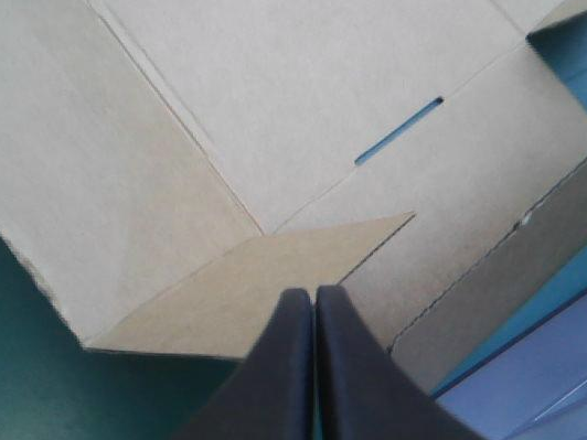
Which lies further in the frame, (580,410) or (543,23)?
(580,410)

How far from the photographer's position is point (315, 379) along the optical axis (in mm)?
104

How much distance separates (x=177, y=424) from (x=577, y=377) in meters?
0.394

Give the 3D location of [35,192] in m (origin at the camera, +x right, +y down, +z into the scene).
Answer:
(-0.102, -0.011, 0.221)

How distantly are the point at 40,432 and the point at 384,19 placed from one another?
260 mm

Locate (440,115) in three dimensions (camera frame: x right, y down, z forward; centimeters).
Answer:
(7.8, -5.5, 28.3)

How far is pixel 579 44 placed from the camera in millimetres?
294

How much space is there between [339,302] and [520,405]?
46.2 cm

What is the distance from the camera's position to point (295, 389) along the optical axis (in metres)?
0.080

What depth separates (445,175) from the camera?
0.279 meters

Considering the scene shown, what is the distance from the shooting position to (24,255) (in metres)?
0.209

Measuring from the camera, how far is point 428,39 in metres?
0.289

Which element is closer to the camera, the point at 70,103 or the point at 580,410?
the point at 70,103

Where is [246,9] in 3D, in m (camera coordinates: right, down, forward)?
(-0.025, -0.112, 0.285)

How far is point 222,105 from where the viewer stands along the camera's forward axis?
0.277 meters

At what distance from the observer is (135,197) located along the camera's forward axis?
9.84 inches

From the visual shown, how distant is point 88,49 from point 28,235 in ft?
0.345

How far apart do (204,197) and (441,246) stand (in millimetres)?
121

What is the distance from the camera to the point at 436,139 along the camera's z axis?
28.1 centimetres

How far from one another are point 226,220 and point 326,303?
0.168 metres
